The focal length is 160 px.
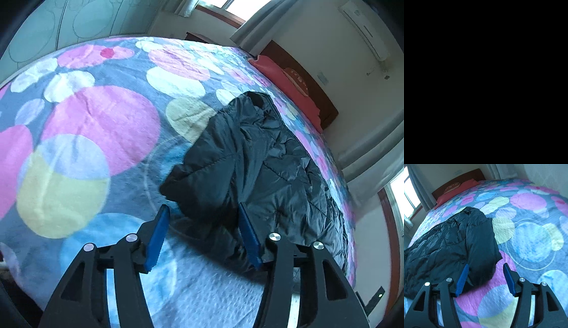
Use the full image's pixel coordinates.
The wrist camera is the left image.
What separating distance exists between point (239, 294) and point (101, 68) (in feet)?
1.41

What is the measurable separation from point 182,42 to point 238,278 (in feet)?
2.68

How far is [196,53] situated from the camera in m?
0.50

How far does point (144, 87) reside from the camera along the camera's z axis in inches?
9.12

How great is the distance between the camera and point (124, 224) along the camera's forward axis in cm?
12.7

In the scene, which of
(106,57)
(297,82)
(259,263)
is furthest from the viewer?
(297,82)

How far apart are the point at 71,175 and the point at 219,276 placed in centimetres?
19.2

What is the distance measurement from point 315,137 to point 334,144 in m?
0.64

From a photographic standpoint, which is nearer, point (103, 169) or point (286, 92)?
point (103, 169)

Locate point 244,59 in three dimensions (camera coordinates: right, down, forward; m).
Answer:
(0.363, -0.981, 1.091)

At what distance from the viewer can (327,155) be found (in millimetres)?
897

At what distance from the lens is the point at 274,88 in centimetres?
94.6

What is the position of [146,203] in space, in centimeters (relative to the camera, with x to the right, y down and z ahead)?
(-5.8, 3.5, 14.8)

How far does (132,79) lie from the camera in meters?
0.23

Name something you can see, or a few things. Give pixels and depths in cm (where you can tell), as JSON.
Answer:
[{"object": "red pillow", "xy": [283, 77], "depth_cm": 108.9}, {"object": "black quilted puffer jacket", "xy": [265, 161]}]

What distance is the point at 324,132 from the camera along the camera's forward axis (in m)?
1.45

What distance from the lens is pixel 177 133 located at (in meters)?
0.21

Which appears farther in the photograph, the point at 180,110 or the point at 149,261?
the point at 180,110
